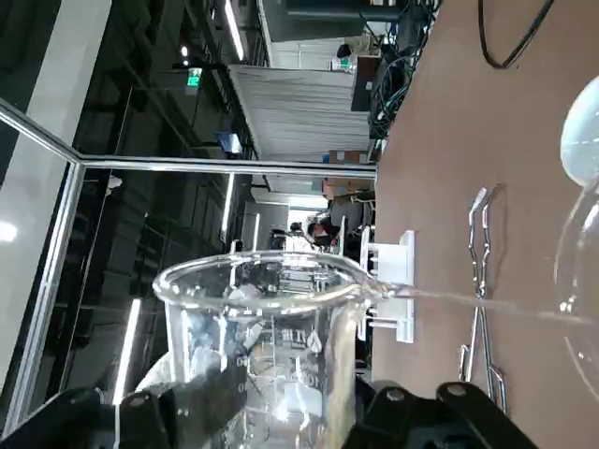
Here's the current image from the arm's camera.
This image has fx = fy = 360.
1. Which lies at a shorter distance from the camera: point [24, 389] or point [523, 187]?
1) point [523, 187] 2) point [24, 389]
1) point [523, 187]
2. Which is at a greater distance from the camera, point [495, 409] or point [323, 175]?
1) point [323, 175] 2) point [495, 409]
1) point [323, 175]
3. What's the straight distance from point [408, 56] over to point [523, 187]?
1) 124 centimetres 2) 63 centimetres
2) 63 centimetres
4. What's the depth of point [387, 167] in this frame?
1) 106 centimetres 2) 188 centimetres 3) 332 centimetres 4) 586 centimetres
1) 106 centimetres
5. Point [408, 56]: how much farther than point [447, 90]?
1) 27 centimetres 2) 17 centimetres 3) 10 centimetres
1) 27 centimetres
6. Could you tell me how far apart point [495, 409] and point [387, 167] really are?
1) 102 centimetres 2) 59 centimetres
1) 102 centimetres
